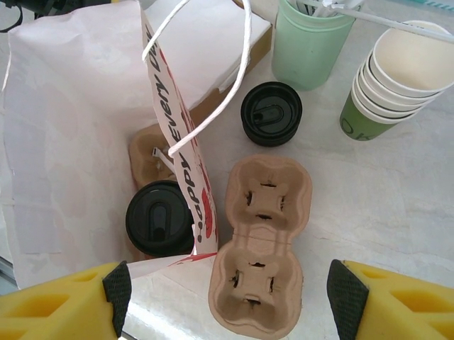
Input: To place the two-socket carrier at pixel (x=262, y=234) at the single red-and-white paper bag at pixel (x=71, y=106), which direction across the image would it travel, left or right?
(1) right (2) left
Output: (2) left
Input: The two-socket carrier at pixel (x=262, y=234) won't move. To reach it, does the single red-and-white paper bag at pixel (x=71, y=106) go up or down in the image?
(1) up (2) down
Output: (2) down
